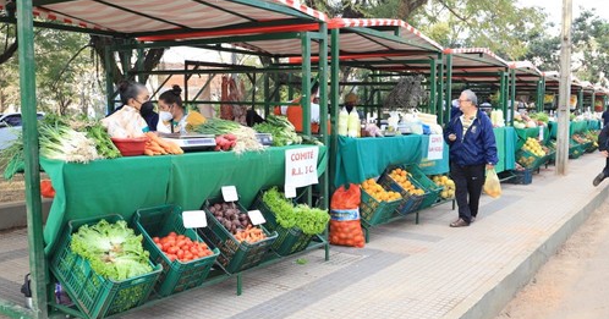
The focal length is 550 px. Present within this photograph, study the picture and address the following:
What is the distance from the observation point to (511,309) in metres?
5.33

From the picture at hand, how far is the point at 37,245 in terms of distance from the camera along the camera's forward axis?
3.73 meters

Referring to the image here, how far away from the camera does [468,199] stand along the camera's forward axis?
9.02 metres

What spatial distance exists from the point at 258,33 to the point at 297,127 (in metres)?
2.15

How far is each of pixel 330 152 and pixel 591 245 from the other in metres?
4.14

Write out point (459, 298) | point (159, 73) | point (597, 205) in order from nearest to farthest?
1. point (459, 298)
2. point (159, 73)
3. point (597, 205)

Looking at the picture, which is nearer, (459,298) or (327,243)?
(459,298)

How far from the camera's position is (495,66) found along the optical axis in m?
12.2

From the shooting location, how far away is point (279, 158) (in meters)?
5.50

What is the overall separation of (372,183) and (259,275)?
220 cm

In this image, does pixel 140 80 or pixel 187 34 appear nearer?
pixel 187 34

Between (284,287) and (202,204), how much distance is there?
1.12 metres

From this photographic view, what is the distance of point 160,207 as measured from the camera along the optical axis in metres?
4.43

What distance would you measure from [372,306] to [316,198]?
226 centimetres

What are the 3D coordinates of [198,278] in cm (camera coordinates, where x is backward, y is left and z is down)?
(-443, 84, 94)

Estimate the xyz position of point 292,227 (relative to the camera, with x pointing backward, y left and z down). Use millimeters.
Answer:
(-5363, 112, 661)

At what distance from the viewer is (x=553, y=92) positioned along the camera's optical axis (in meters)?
25.7

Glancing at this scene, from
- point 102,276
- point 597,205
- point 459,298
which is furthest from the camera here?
point 597,205

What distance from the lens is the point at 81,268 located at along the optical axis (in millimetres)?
3691

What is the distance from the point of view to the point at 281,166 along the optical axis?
18.3ft

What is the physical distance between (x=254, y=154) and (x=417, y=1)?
40.5 ft

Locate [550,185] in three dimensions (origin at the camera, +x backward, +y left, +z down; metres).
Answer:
(-12.44, -5.53, 0.58)

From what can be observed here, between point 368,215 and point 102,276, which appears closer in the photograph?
point 102,276
